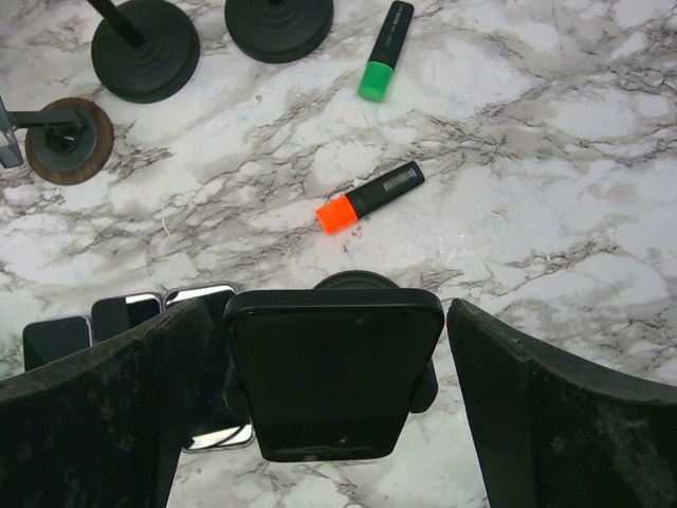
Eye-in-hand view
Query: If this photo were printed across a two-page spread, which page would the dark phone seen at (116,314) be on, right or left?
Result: Left.
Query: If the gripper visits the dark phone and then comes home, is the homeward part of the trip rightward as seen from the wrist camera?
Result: Yes.
